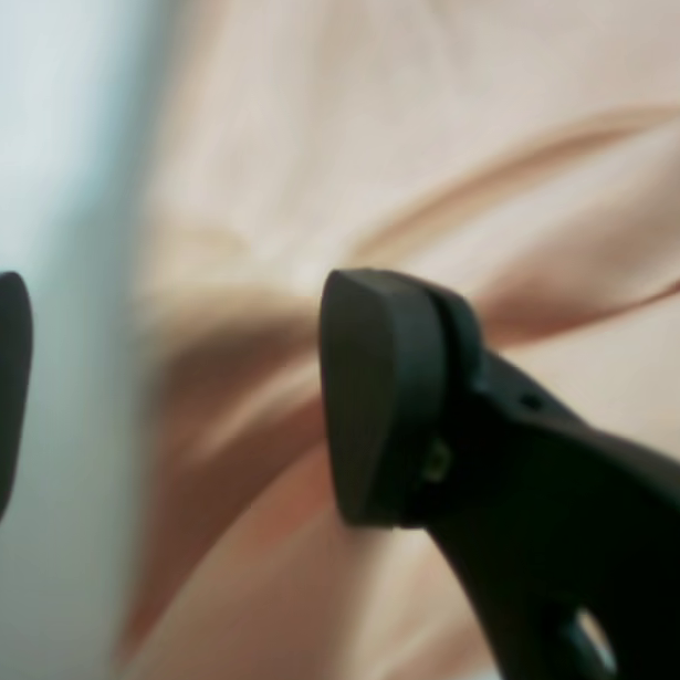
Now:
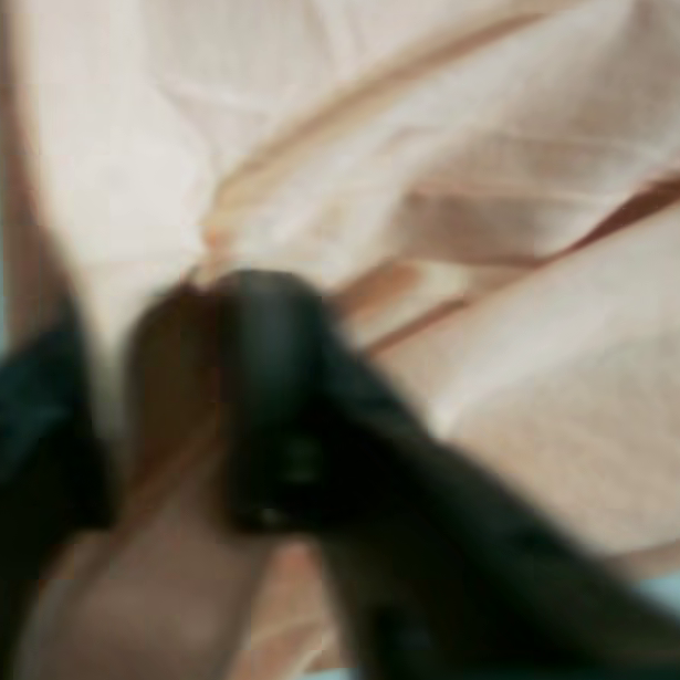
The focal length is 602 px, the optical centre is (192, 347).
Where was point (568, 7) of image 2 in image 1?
[609, 143]
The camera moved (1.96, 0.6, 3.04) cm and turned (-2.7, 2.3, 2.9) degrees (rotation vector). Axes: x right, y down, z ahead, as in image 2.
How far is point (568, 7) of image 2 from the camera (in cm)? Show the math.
Same point in image 1: (609, 143)
Lens distortion: small
Corrected for the turn = (609, 143) rotated by (2.7, -2.3, -2.9) degrees = (570, 96)
Disparity in y = 96 − 7 = 89 px
Pixels from centre = 96 − 347 = -251 px
Depth = (focal length × move down − pixels from centre × move ahead) / disparity = (602 × 0.6 − (-251) × 3.04) / 89 = (361.2 − (-763.04)) / 89 = 1124.24 / 89 = 12.6 cm
